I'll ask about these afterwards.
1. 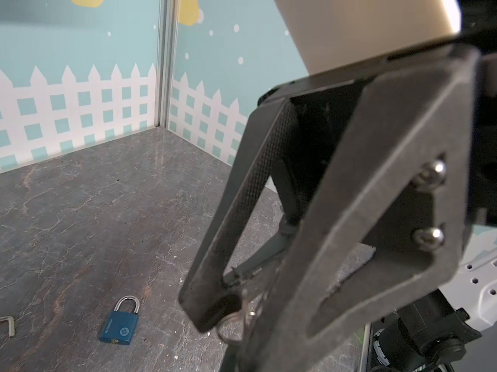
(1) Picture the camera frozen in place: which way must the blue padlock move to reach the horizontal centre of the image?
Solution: right
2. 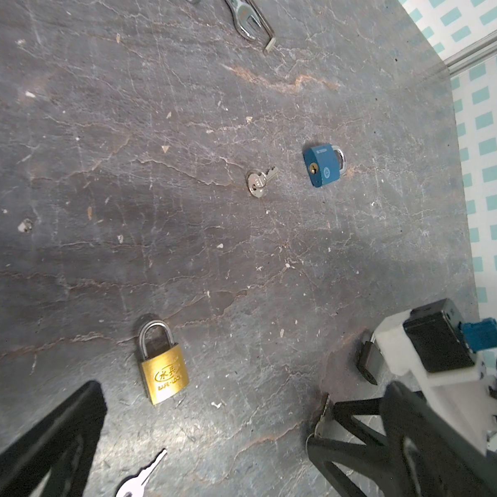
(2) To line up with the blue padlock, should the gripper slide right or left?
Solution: right
